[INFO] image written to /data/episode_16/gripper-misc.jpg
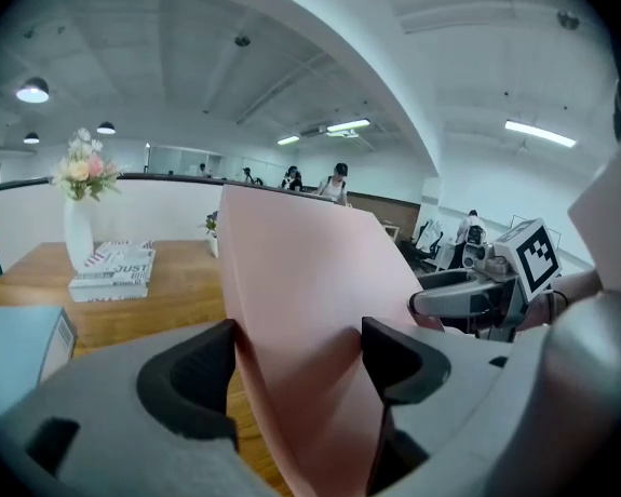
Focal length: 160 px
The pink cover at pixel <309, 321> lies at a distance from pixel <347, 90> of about 4.05 m.
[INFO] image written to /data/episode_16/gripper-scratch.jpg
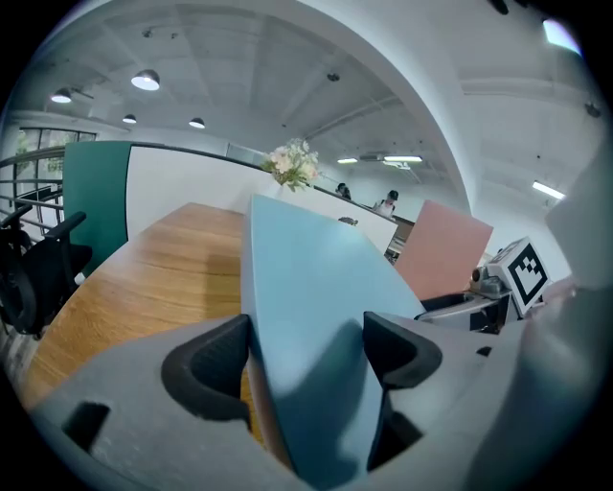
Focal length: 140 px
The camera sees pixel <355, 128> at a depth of 3.47 m.
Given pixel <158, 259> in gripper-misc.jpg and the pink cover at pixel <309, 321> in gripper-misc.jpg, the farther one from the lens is pixel <158, 259> in gripper-misc.jpg.
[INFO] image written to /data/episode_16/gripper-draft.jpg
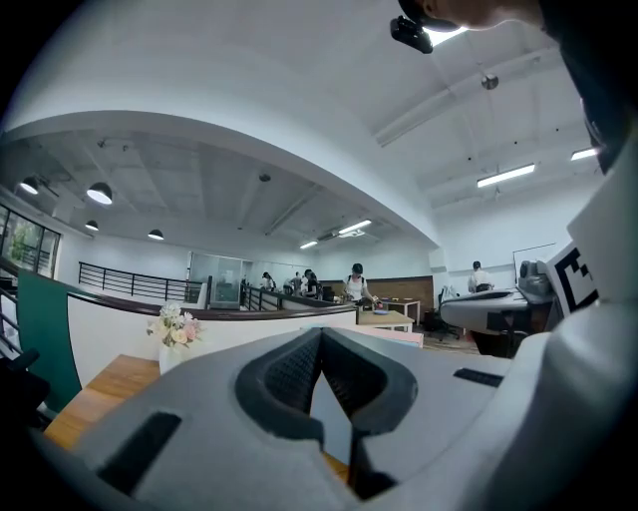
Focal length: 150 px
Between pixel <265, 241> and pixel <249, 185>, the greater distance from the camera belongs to pixel <265, 241>.
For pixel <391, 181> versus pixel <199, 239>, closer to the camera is pixel <391, 181>.
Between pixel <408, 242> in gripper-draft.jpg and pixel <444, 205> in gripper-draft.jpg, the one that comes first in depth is pixel <444, 205> in gripper-draft.jpg.
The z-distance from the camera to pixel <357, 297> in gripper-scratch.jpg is 0.11 m.
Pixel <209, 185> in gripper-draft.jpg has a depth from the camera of 3.21 m.
